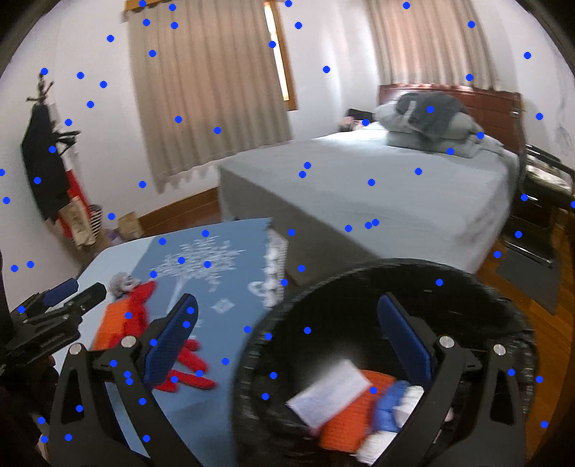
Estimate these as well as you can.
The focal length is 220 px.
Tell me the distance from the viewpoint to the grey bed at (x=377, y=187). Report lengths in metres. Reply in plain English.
It's roughly 0.67 m from the lens.
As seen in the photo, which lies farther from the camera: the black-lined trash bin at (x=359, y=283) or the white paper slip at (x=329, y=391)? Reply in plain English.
The black-lined trash bin lies farther out.
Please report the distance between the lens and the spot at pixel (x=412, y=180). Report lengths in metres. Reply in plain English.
Around 0.69 m.
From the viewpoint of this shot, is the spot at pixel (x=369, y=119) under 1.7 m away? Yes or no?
no
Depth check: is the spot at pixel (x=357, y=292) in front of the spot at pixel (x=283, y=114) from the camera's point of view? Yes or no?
yes
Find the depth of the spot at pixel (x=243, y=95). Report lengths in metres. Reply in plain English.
Maybe 1.86 m.
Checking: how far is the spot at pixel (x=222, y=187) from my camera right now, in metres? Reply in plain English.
It's 1.73 m away.
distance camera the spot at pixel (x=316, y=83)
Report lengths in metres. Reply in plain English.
Around 2.25 m.
